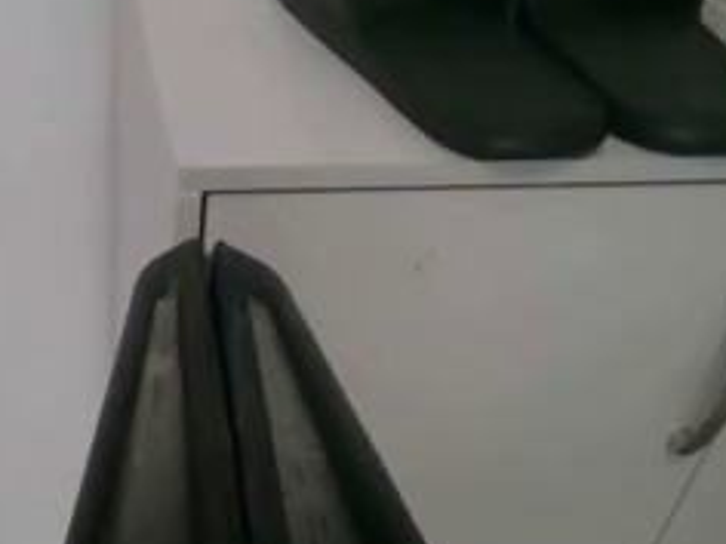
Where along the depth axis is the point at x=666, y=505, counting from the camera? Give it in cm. 48.8 centimetres
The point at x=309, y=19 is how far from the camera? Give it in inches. 15.9 inches
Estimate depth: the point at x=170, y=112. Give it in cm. 33.4 centimetres
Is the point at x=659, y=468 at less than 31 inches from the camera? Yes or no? yes
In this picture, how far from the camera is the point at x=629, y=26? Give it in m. 0.420 metres
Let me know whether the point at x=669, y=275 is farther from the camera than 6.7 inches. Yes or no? yes
